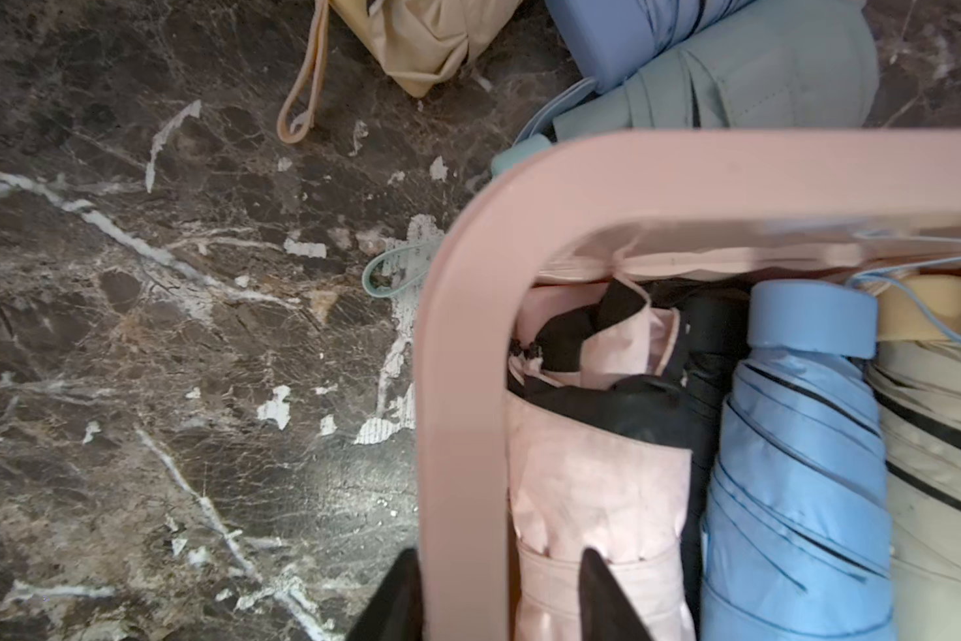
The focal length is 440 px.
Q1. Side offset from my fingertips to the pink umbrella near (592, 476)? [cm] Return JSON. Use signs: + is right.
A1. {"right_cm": 3.2}

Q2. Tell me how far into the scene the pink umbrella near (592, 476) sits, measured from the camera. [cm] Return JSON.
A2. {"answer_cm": 15.0}

